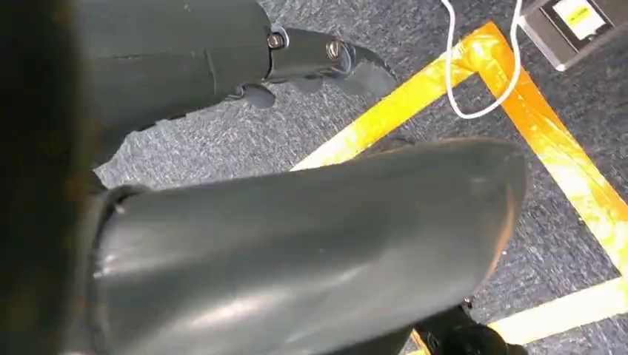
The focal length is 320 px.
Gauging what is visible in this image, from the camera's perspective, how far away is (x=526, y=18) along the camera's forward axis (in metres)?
0.374

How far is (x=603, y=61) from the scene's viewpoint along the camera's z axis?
1.175 feet

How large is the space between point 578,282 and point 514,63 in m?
0.293

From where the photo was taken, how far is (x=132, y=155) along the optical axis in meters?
0.615

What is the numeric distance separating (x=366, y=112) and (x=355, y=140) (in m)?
0.044

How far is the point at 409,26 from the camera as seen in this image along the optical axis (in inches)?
16.43

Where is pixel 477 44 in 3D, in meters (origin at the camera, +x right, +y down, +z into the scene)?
(0.198, -0.170, 0.395)

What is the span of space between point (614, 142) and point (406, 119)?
0.239m

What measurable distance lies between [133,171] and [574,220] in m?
0.727

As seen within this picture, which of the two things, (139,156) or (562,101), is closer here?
(562,101)

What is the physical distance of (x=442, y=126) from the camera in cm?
42.7

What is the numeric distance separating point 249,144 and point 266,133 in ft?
0.117

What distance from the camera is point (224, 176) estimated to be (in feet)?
1.814

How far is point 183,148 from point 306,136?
0.239 meters

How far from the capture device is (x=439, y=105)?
423mm

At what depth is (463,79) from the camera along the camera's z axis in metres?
0.407

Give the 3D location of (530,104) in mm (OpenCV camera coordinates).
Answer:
(261, -92, 389)

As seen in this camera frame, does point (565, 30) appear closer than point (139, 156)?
Yes

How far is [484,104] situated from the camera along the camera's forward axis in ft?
1.327

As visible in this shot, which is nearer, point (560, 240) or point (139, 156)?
point (560, 240)

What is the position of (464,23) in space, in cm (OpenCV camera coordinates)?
(18.3, -19.7, 39.6)
